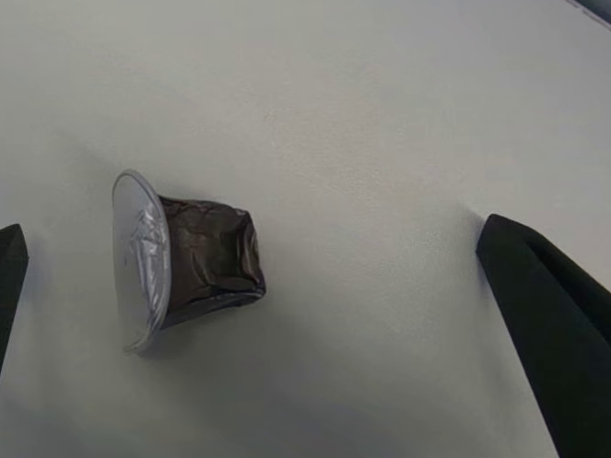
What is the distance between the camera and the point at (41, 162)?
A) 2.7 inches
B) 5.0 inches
B

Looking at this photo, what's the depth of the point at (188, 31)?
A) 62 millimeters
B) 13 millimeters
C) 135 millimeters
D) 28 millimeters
C

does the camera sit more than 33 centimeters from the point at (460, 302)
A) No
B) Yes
A

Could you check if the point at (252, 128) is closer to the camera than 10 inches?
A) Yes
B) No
A

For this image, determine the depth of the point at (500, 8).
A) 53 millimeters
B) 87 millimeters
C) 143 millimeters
C

